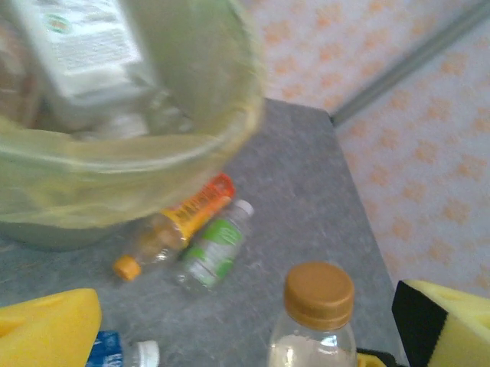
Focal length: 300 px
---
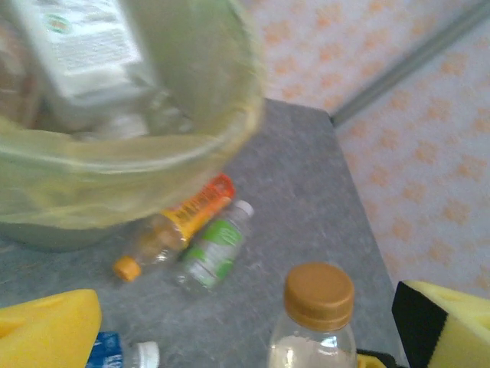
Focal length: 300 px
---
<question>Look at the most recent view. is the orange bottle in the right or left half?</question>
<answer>left</answer>
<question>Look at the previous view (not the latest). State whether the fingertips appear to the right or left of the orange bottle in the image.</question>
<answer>right</answer>
